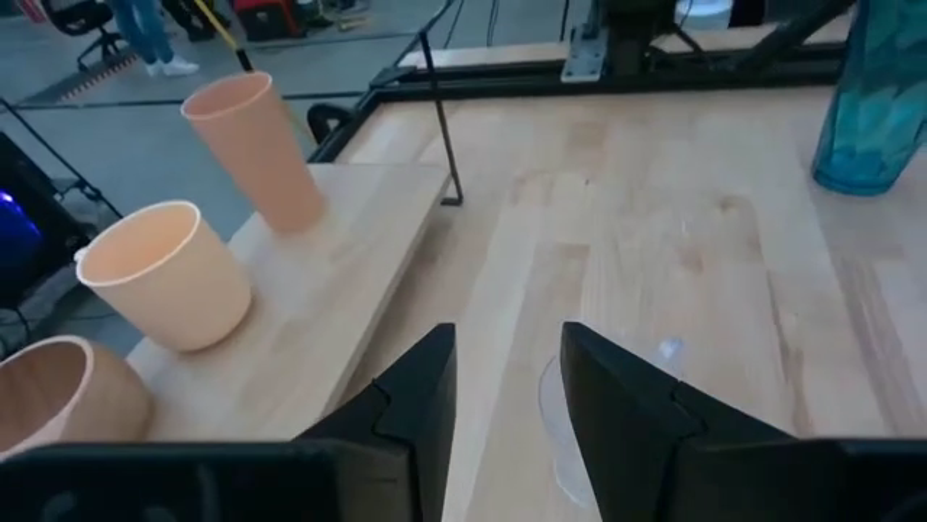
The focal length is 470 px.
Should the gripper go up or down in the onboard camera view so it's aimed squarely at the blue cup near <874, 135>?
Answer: Up.
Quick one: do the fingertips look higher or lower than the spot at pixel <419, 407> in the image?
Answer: Higher.
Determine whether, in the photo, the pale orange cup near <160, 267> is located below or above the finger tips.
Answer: Above.
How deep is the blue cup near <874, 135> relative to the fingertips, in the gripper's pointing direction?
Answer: Approx. 28.9 centimeters.
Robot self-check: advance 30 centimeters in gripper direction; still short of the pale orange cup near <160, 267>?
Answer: No.
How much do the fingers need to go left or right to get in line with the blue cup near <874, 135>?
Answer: 31.5 centimeters right.
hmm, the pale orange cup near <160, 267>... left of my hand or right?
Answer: Left.
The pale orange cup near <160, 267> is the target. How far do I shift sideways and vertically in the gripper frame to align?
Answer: 20.8 centimeters left / 4.8 centimeters down.
